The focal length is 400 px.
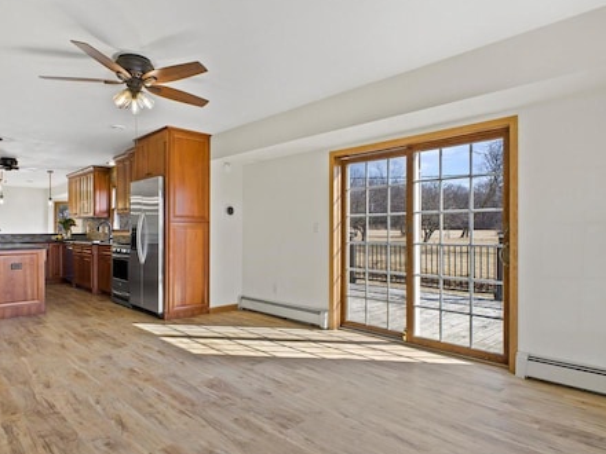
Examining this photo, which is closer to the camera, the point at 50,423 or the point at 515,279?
the point at 50,423

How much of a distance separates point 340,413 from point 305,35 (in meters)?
2.54

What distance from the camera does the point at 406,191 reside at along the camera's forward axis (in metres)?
4.36

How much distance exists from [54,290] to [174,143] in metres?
4.40

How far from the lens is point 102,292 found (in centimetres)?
704

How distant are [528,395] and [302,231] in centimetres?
296

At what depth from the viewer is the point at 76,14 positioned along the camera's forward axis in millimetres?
2400

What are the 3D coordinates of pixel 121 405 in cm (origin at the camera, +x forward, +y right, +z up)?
(255, -122, -119)

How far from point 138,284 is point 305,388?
350 cm

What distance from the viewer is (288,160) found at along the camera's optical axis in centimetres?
537

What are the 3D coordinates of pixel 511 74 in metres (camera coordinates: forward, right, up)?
(3.03, 1.45, 1.07)

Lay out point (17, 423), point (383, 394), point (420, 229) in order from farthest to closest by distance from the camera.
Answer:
point (420, 229) > point (383, 394) > point (17, 423)

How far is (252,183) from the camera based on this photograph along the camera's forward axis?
588 cm

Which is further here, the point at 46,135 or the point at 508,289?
the point at 46,135

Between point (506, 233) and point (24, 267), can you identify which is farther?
point (24, 267)

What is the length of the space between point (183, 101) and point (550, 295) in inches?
134

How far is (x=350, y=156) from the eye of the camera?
485 centimetres

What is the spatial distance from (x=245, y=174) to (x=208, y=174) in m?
0.60

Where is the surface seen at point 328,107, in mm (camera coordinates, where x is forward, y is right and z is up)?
(4160, 238, 1200)

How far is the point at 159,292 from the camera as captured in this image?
5.14 metres

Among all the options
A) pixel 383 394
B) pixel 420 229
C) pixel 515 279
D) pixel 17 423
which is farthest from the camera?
pixel 420 229

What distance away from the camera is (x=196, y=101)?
11.4ft

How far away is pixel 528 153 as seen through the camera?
11.5ft
